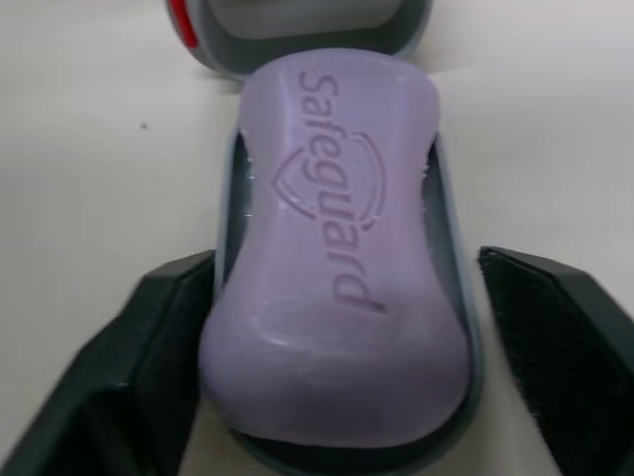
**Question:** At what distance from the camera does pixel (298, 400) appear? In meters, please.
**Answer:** Maybe 0.064 m.

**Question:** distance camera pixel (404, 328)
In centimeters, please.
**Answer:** The camera is 6.7 cm from pixel (404, 328).

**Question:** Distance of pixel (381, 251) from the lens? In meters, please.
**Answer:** Roughly 0.073 m from the viewpoint.

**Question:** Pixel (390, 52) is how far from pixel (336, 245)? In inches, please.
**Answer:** Somewhere around 2.9 in.

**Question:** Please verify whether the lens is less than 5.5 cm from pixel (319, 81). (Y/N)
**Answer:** N

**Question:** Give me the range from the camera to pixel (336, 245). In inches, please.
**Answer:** It's roughly 2.8 in from the lens.

